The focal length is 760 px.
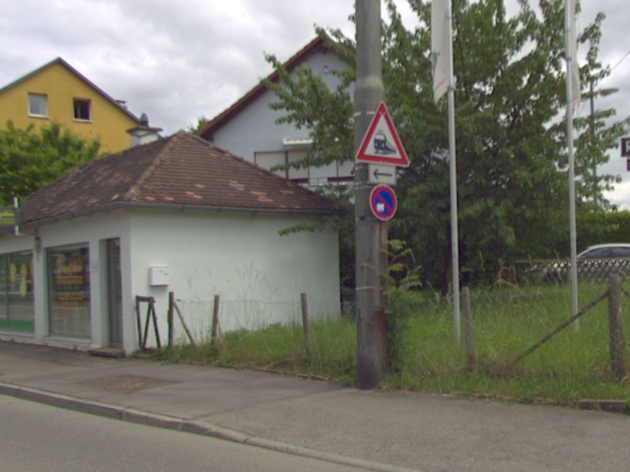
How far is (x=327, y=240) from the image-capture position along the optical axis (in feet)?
54.6

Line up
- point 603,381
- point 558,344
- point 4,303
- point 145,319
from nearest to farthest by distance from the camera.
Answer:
point 603,381 < point 558,344 < point 145,319 < point 4,303

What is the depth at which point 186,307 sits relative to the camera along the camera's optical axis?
47.3ft

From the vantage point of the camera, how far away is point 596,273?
21.0 meters

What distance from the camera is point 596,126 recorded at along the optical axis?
1684 cm

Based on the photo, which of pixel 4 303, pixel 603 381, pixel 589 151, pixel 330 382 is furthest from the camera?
pixel 4 303

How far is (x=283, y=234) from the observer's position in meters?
15.4

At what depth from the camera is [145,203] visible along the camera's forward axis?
1377cm

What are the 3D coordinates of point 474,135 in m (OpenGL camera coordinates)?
(3.21, 1.95, -15.04)

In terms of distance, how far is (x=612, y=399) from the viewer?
7.00 meters

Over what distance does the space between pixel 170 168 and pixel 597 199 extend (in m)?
8.39

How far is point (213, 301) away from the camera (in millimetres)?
12185

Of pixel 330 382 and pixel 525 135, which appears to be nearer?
pixel 330 382

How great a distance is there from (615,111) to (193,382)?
11.8 m

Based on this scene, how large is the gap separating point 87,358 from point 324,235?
5376 mm

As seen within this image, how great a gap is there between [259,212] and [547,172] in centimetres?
558

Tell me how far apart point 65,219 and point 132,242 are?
7.38 ft

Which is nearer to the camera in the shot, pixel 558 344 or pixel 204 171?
pixel 558 344

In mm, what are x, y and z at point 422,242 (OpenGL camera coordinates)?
(3208, -186, -22408)

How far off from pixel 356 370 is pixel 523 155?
24.5 ft

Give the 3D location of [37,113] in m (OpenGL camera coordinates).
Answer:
(-14.28, 6.10, -41.35)

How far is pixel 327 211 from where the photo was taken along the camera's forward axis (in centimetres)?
1645

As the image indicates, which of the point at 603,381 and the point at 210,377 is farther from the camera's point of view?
the point at 210,377
